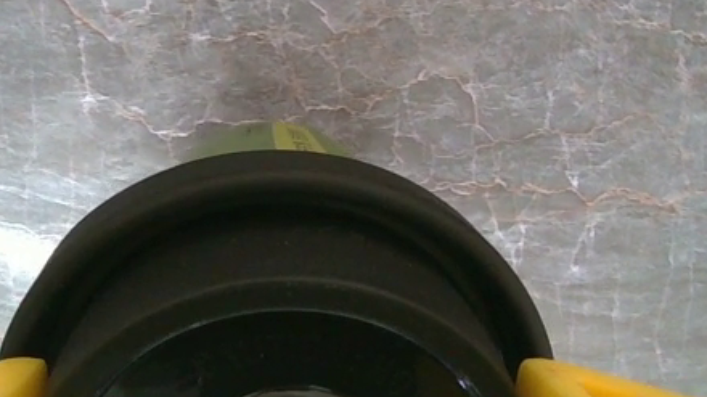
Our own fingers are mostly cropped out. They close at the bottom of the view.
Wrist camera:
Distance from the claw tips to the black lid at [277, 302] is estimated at 2.5 cm.
